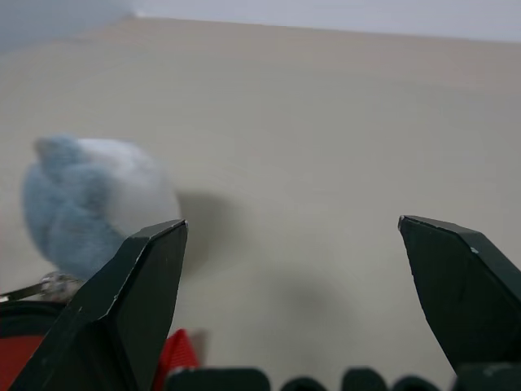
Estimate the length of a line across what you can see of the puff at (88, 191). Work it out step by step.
True size ≈ 6.2 cm
Endpoints: (29, 231), (147, 153)
Size in the image = √((147 − 29)² + (231 − 153)²) = 141 px
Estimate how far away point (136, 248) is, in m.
0.072
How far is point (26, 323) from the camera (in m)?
0.154
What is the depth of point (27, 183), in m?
0.138
